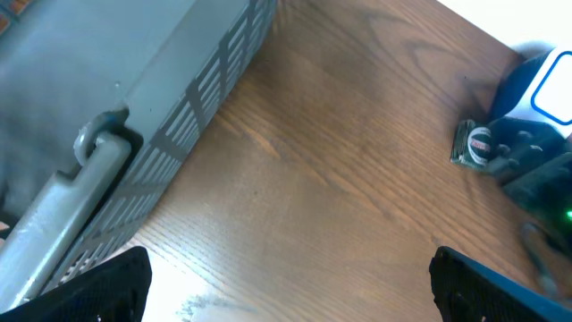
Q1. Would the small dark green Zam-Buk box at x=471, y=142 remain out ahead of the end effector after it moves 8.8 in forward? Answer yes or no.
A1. Yes.

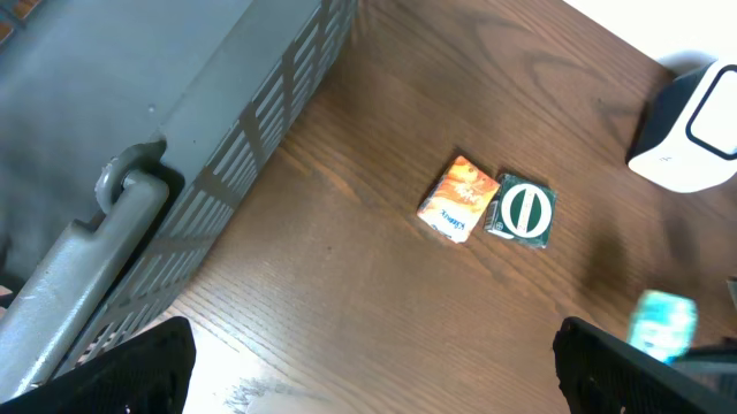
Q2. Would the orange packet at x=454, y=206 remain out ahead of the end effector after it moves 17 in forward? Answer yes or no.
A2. No.

